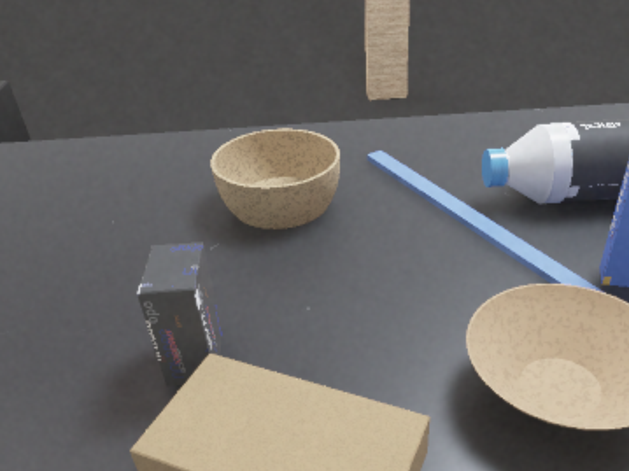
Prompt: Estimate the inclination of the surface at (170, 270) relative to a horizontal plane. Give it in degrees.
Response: 0

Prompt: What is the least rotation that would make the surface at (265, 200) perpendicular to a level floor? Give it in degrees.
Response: 5

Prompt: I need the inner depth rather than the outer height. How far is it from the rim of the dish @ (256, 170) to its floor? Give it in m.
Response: 0.04

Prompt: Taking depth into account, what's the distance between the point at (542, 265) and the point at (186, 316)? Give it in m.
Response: 0.25

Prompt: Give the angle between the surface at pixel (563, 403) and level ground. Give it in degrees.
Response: 0

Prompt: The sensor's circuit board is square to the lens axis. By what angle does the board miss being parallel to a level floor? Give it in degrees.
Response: 57

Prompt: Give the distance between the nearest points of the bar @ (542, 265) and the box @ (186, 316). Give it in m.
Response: 0.21

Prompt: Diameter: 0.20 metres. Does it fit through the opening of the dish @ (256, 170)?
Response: No.

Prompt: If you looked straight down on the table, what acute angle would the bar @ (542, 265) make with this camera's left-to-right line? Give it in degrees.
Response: 60

